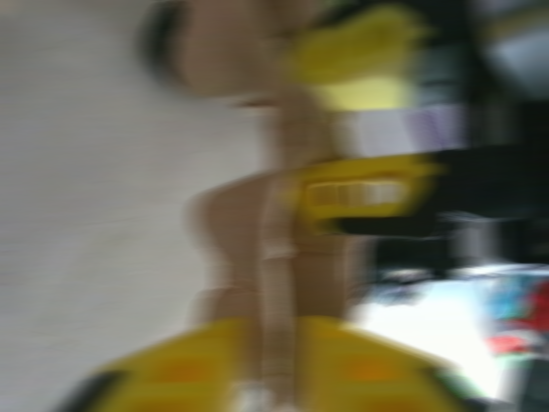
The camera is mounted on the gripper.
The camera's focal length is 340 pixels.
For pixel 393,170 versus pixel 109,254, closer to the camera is pixel 393,170.
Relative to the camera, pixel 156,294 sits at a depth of 33.9 cm.
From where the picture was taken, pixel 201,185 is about 38.1 cm away.
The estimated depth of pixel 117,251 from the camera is 32.1 cm.
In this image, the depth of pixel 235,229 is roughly 10.4 cm.
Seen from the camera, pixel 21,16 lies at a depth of 29.6 cm.
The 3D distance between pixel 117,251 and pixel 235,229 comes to 25.9 cm.
